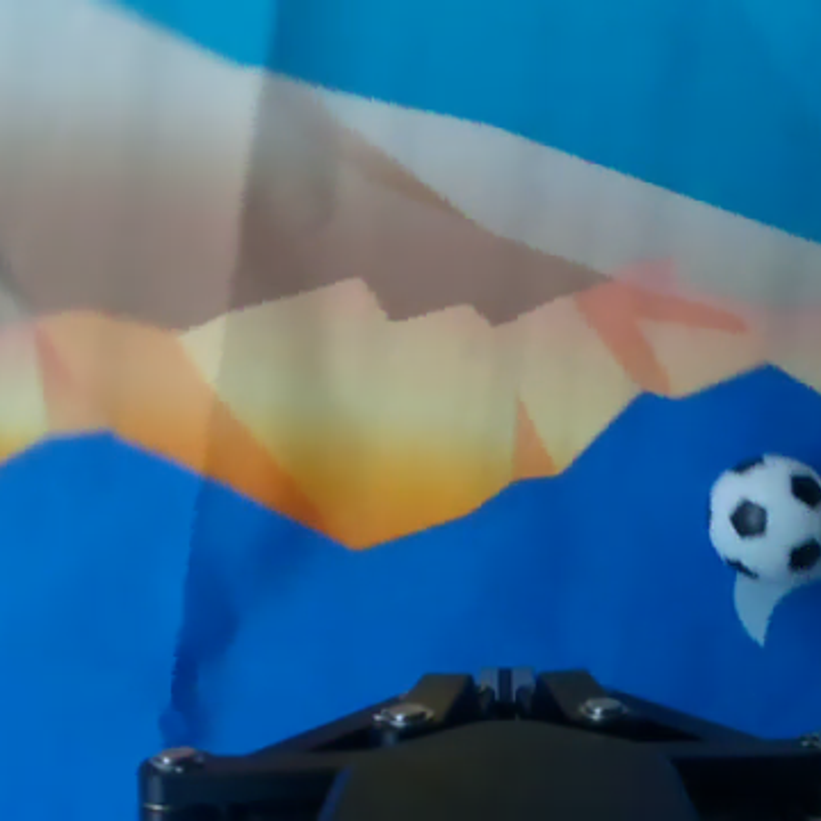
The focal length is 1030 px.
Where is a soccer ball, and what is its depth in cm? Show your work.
Location: (774, 509)
Opposite edges: (773, 457), (773, 580)
Apparent size = 580 - 457 = 123 px
Physical size ≈ 3.3 cm
Depth = focal length · physical size / apparent size = 1030 · 3.3 / 123 = 27.6 cm
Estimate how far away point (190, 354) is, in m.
0.314
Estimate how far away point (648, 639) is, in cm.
30.0
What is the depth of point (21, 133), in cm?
32.0
